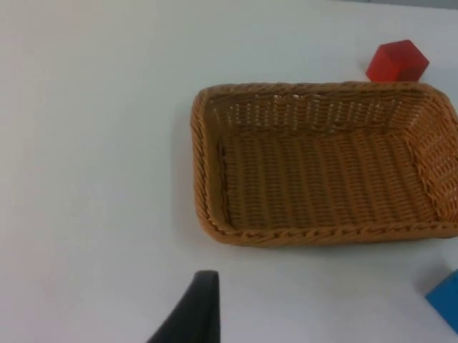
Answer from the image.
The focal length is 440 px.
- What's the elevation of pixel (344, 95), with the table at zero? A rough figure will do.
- 2 inches
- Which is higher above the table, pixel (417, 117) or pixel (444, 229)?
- pixel (444, 229)
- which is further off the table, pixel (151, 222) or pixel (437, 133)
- pixel (437, 133)
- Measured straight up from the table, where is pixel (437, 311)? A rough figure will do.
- 0 inches
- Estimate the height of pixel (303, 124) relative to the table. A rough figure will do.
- 1 inch
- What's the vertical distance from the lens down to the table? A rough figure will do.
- 16 inches
